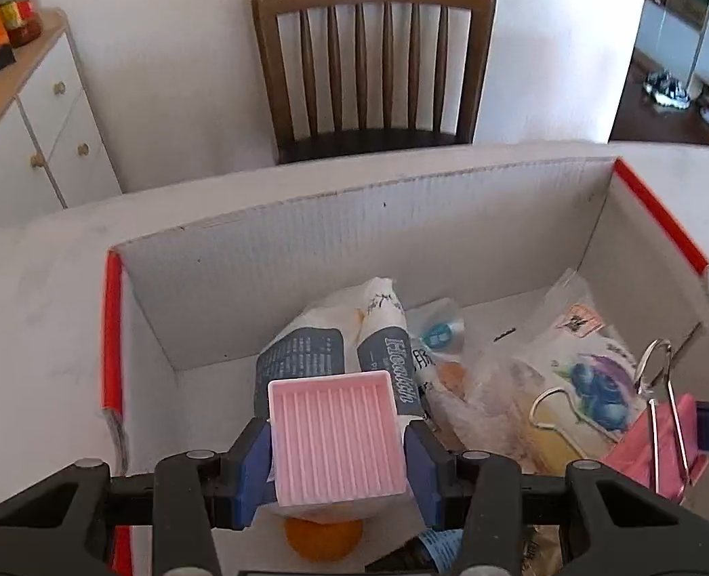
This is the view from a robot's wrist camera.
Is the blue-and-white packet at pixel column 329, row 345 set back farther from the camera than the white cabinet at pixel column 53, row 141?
No.
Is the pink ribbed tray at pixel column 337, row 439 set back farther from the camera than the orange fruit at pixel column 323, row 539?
No.
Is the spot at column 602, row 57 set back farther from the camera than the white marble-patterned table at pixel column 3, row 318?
Yes.
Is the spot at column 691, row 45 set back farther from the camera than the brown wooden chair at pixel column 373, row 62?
Yes.
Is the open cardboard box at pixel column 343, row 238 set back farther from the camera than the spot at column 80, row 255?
No.
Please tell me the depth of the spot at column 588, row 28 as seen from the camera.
102.0cm.
